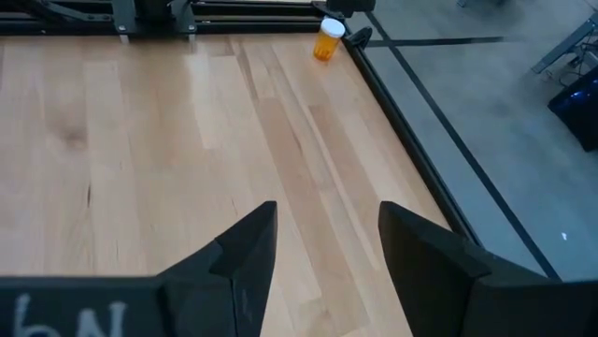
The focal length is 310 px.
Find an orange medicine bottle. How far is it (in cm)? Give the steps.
Location: (331, 33)
Opposite edges: (317, 58), (336, 20)
Span in pixels = √((336 − 317)² + (58 − 20)²) = 42 px
Physical span ≈ 7.7 cm
Distance = focal length × physical span ÷ span in pixels = 310 × 7.7 ÷ 42 = 56.8 cm
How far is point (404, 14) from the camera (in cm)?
250.3
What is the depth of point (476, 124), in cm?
199.0
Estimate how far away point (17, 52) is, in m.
0.437
